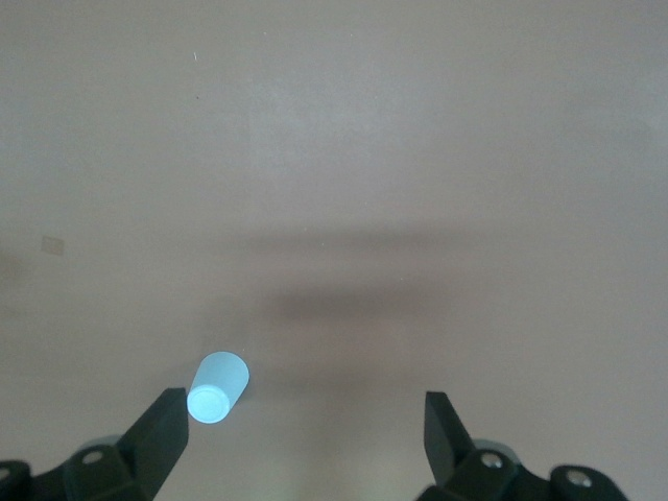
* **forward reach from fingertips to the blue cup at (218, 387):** 13.3 in.
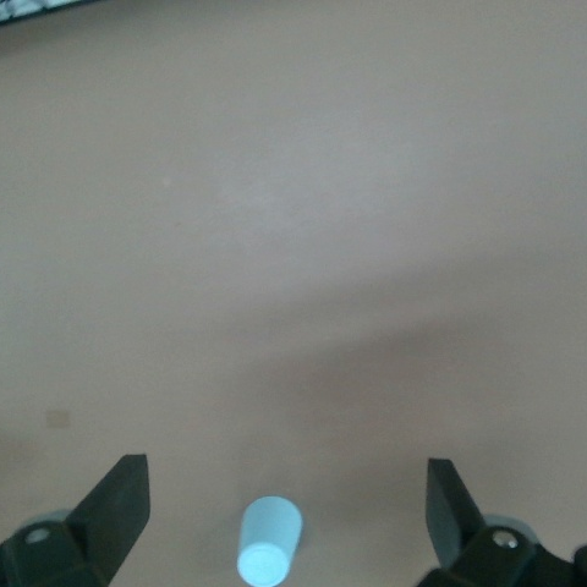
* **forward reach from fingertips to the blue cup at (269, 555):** 12.7 in.
